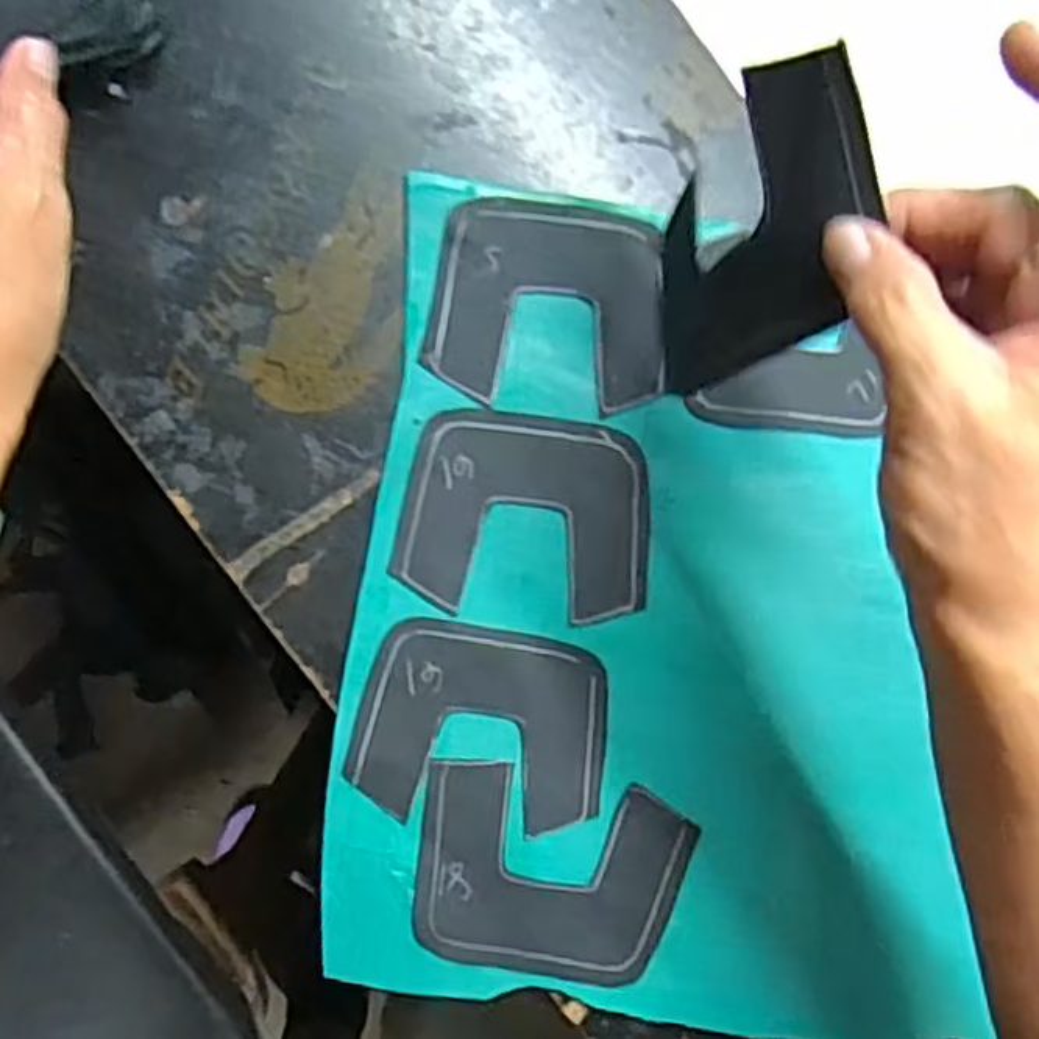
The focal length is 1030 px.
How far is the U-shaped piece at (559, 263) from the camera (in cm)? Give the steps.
Opposite edges: (420, 352), (662, 352)
Physical span ≈ 9.6 cm
Span in the image = 662 − 420 = 242 px
Depth = focal length × physical span ÷ span in the image = 1030 × 9.6 ÷ 242 = 40.9 cm
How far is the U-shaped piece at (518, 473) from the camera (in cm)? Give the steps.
Opposite edges: (399, 517), (649, 517)
Physical span ≈ 9.8 cm
Span in the image = 649 − 399 = 250 px
Depth = focal length × physical span ÷ span in the image = 1030 × 9.8 ÷ 250 = 40.4 cm
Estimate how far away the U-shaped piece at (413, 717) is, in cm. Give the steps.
Opposite edges: (353, 727), (605, 727)
Physical span ≈ 9.9 cm
Span in the image = 605 − 353 = 252 px
Depth = focal length × physical span ÷ span in the image = 1030 × 9.9 ÷ 252 = 40.5 cm
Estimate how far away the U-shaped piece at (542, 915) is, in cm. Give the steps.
Opposite edges: (419, 844), (681, 886)
Physical span ≈ 10.4 cm
Span in the image = √((681 − 419)² + (886 − 844)²) = 265 px
Depth = focal length × physical span ÷ span in the image = 1030 × 10.4 ÷ 265 = 40.4 cm
